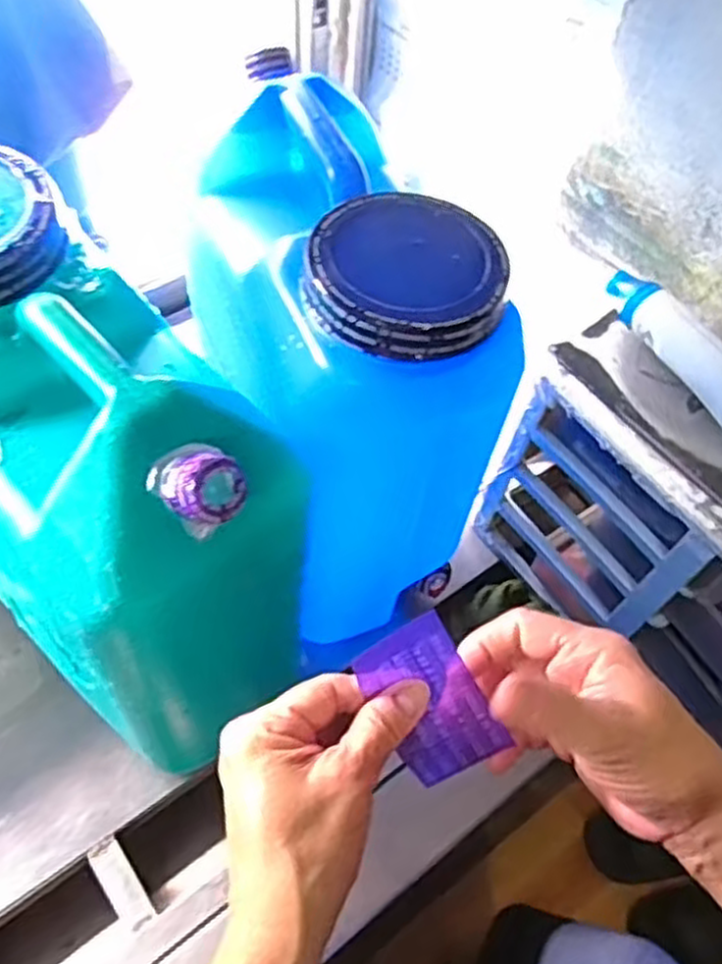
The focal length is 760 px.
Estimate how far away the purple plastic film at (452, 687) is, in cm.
35.3
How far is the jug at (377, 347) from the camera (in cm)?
61.2
